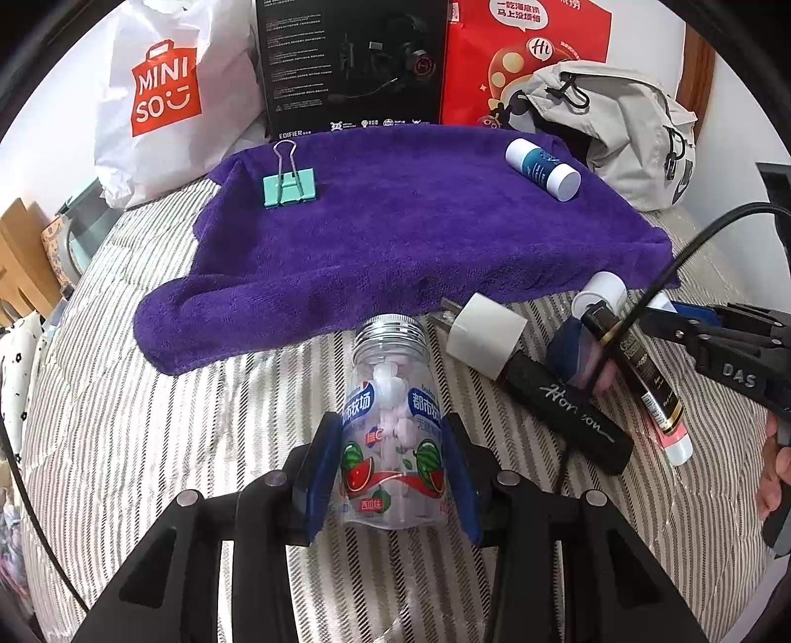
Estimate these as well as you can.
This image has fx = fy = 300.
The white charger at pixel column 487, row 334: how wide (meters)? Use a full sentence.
For the white charger at pixel column 487, row 334, the width is 0.029 meters.
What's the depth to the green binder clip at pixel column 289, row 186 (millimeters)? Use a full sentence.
From the viewpoint of this photo, the green binder clip at pixel column 289, row 186 is 208 millimeters away.
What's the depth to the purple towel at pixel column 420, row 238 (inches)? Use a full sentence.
The distance from the camera to the purple towel at pixel column 420, row 238 is 7.5 inches.
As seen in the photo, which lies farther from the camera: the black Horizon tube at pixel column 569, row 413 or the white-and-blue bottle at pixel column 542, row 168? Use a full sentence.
For the black Horizon tube at pixel column 569, row 413 versus the white-and-blue bottle at pixel column 542, row 168, the deeper object is the white-and-blue bottle.
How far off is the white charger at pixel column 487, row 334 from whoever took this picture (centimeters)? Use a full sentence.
The white charger at pixel column 487, row 334 lies at roughly 12.5 centimeters from the camera.
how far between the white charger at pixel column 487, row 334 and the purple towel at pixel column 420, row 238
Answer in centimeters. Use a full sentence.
The 3D distance between the white charger at pixel column 487, row 334 and the purple towel at pixel column 420, row 238 comes to 9.4 centimeters.
